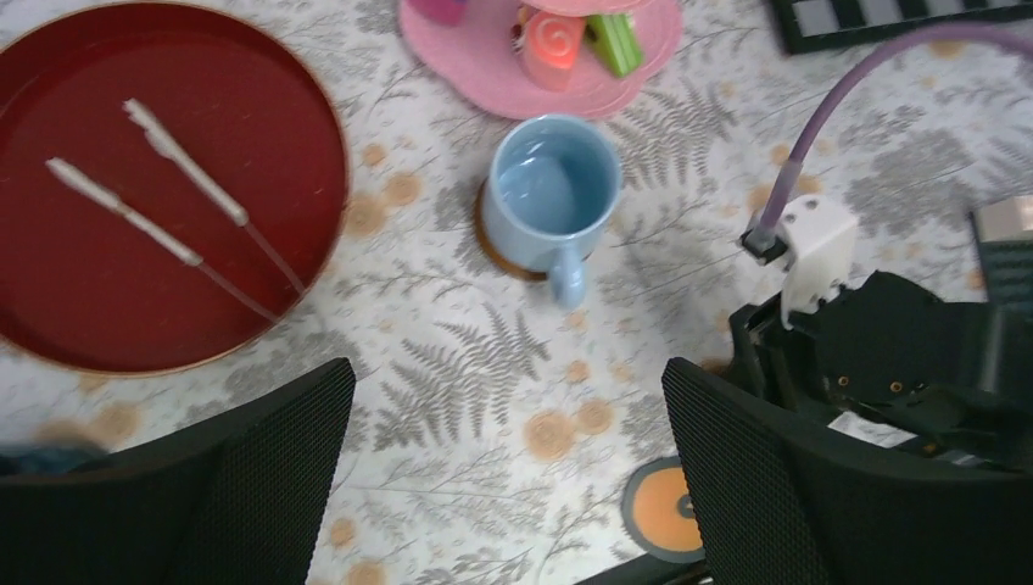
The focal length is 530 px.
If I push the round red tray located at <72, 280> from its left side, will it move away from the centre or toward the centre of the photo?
toward the centre
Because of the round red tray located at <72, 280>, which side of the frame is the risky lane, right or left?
left
